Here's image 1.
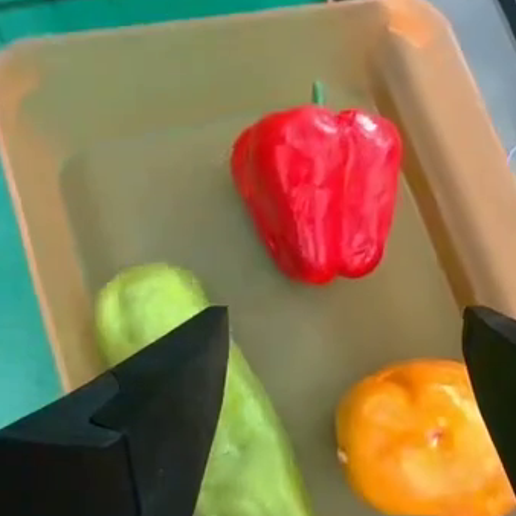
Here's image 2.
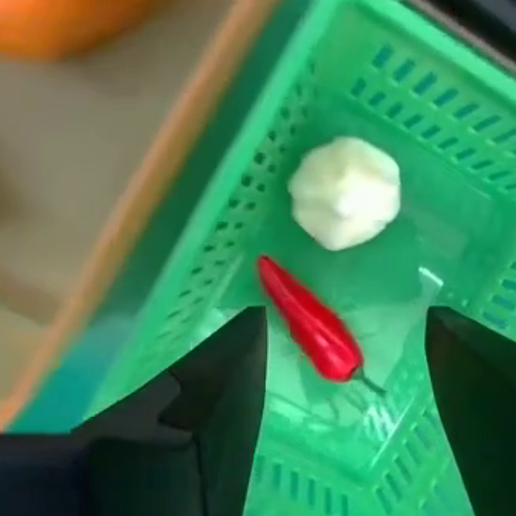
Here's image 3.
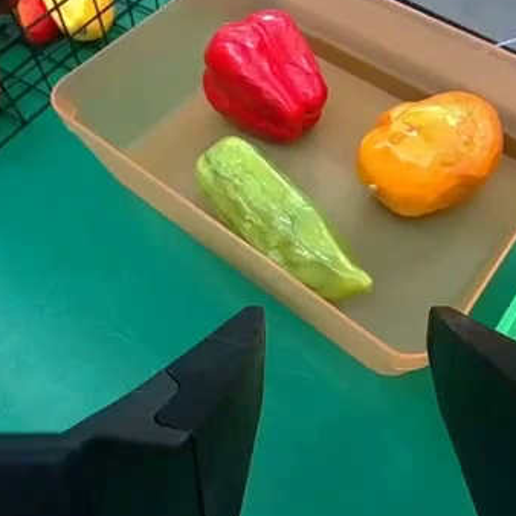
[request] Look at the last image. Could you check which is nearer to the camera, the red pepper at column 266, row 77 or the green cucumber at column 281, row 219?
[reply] The green cucumber.
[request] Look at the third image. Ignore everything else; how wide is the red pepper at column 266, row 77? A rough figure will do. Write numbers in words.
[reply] Seventy-two millimetres.
